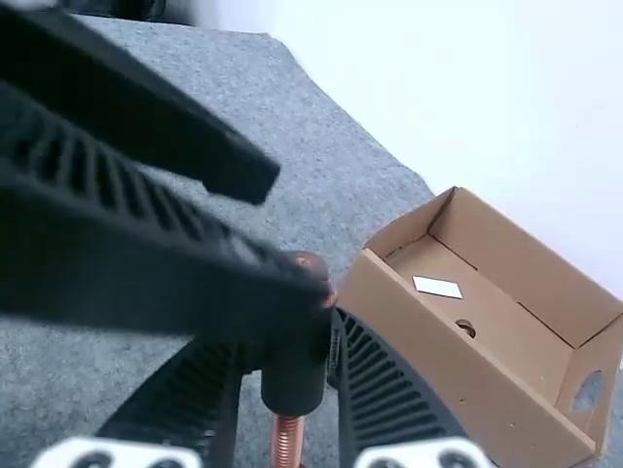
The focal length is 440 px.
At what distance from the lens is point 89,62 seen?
3.29 inches

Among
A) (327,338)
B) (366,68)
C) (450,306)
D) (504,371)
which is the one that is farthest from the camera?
(366,68)

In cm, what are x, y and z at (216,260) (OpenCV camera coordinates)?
(-1.7, 0.4, 6.9)

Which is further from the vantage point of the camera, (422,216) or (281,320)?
(422,216)

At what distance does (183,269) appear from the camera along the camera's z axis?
0.066 meters

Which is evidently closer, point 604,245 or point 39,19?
point 39,19

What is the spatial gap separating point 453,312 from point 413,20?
353 mm

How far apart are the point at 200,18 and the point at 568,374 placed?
2.774 ft

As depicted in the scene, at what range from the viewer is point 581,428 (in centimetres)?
30.0

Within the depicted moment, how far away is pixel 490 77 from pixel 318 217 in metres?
0.249

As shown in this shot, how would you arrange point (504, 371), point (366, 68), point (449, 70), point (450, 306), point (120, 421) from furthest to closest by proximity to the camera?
point (366, 68), point (449, 70), point (450, 306), point (504, 371), point (120, 421)

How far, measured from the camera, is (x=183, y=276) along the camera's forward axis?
66 mm

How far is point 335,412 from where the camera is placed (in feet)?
0.947

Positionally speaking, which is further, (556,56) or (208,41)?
(208,41)

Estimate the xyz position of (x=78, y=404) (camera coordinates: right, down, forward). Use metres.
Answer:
(-0.131, 0.091, 0.238)

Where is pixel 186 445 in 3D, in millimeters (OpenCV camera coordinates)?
(-23, 37, 77)

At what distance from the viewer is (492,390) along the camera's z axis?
0.285 meters

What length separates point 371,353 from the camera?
0.105 m

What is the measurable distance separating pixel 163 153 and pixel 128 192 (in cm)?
4.0

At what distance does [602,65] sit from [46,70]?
0.465 meters

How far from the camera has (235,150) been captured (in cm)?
9.8

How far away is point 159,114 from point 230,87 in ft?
1.606

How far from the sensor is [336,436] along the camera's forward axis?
0.278 m
